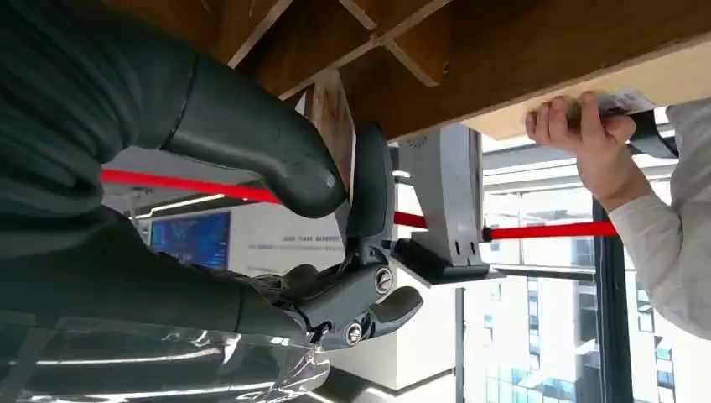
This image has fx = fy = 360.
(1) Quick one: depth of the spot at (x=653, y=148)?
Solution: About 83.8cm from the camera.
